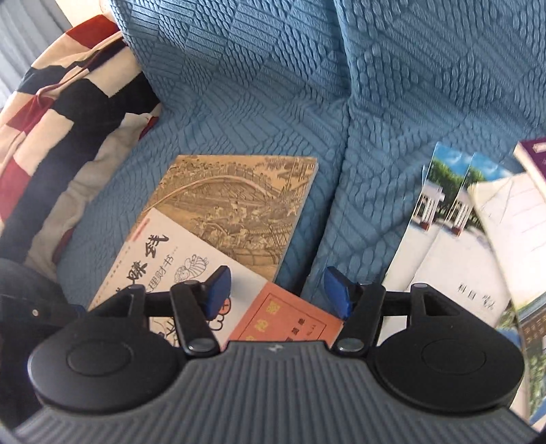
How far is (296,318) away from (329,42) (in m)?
0.249

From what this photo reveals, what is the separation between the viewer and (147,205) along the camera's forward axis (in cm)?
27.4

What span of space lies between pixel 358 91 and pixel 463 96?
0.364ft

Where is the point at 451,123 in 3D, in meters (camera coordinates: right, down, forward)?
(0.171, -0.085, 0.195)

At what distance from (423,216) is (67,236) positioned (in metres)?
0.479

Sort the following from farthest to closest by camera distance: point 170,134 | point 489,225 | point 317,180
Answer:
1. point 170,134
2. point 317,180
3. point 489,225

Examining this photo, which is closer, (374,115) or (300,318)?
(300,318)

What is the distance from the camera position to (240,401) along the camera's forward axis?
0.127 feet

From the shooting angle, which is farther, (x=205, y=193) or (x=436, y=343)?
(x=205, y=193)

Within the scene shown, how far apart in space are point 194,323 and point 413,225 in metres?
0.155

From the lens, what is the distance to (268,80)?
0.298 metres

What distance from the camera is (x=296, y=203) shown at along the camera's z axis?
20.3 cm

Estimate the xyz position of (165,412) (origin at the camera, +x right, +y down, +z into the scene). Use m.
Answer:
(-0.021, 0.038, 0.033)

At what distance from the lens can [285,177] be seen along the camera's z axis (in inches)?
8.73

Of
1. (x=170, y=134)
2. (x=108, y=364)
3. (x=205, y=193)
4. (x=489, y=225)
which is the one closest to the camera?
(x=108, y=364)

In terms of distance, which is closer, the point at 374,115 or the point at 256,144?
the point at 374,115

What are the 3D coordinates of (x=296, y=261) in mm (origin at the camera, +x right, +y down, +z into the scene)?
(15, 39, 190)

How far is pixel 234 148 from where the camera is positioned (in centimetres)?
28.4

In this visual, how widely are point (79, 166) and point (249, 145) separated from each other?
29.7 centimetres

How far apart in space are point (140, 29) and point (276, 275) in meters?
0.412

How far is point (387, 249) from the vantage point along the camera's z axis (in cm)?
16.5

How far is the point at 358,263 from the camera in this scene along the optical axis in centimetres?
16.8

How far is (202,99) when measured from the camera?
36.2 centimetres
